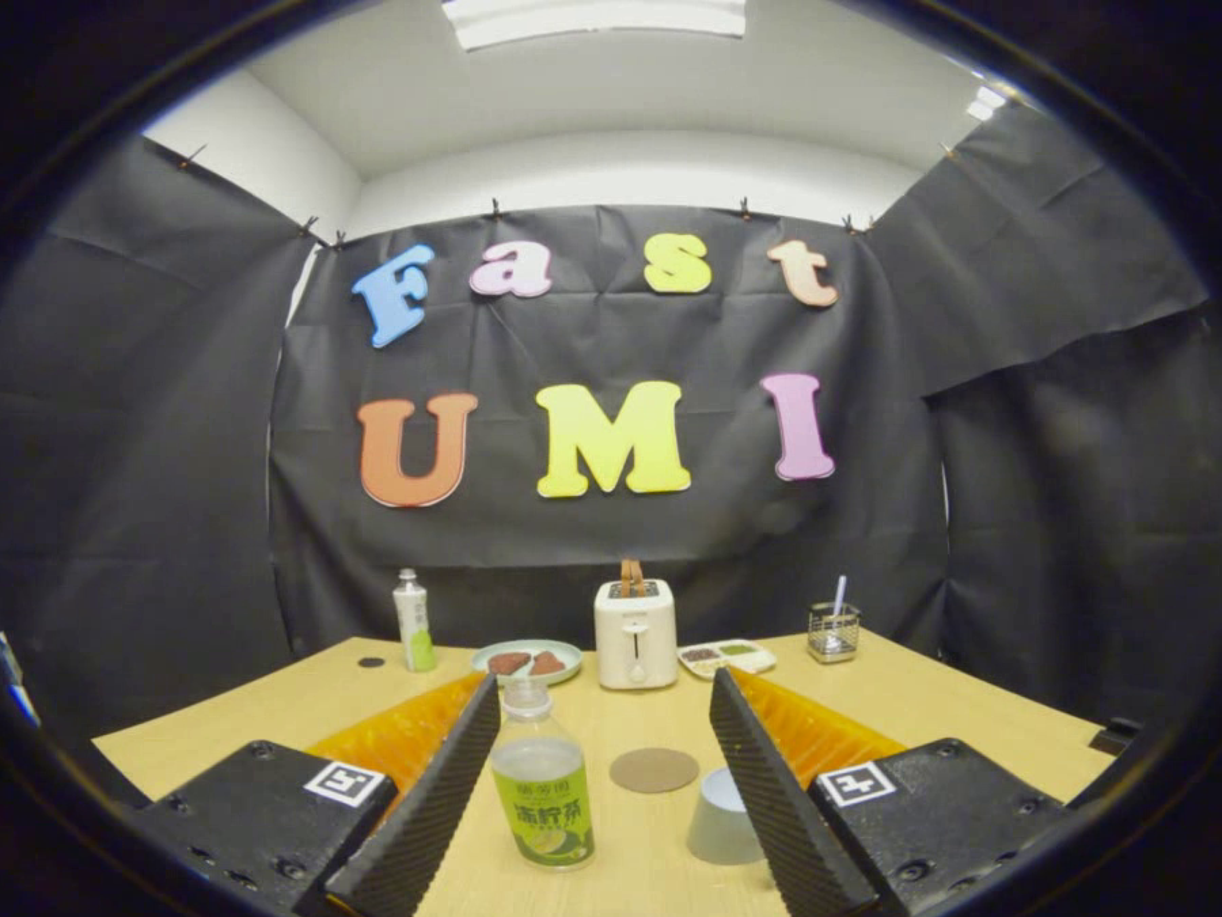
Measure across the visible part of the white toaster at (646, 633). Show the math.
True span ≈ 11.3 cm
Edges: (595, 633), (675, 633)
Span in the image = 675 - 595 = 80 px
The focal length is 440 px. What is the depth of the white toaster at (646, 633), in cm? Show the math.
Distance = focal length × true span / span in the image = 440 × 11.3 / 80 = 62.1 cm
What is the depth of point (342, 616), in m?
0.866
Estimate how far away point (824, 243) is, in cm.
104.2
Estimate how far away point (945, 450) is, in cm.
89.7
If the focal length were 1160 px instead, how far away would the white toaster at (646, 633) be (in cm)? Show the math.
Distance = focal length × true span / span in the image = 1160 × 11.3 / 80 = 163.8 cm
